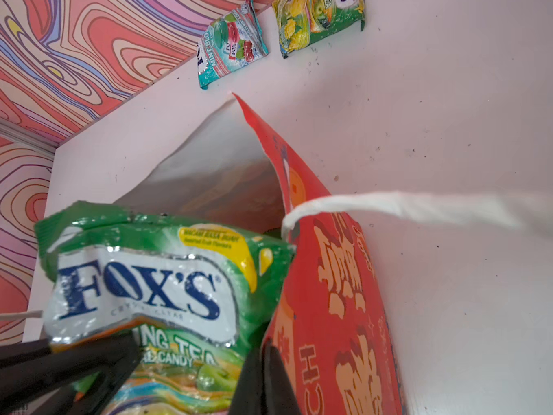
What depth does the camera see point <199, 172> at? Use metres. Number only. 0.160
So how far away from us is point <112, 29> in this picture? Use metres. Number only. 0.570
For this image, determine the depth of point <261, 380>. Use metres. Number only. 0.078
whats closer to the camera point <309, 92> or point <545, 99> point <545, 99>
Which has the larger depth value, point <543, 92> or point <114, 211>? point <543, 92>
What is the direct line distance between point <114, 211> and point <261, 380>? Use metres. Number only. 0.089
